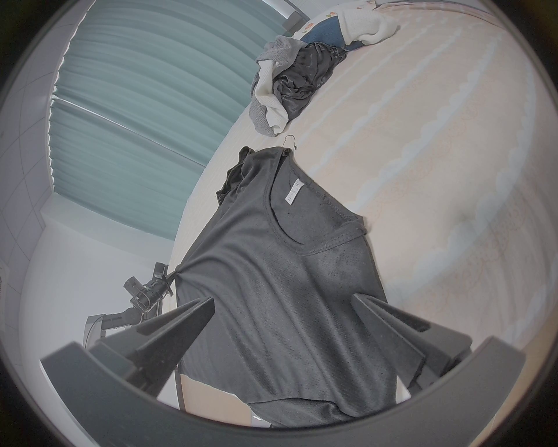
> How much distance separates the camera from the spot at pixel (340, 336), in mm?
about 83 millimeters
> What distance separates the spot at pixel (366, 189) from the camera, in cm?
about 12.0 centimeters
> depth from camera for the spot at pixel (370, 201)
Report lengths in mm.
about 114 millimeters
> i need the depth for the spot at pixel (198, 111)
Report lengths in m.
about 1.117 meters
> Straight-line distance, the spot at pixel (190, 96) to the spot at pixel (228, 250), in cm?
about 158.7 centimeters
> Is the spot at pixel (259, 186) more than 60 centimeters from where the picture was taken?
no
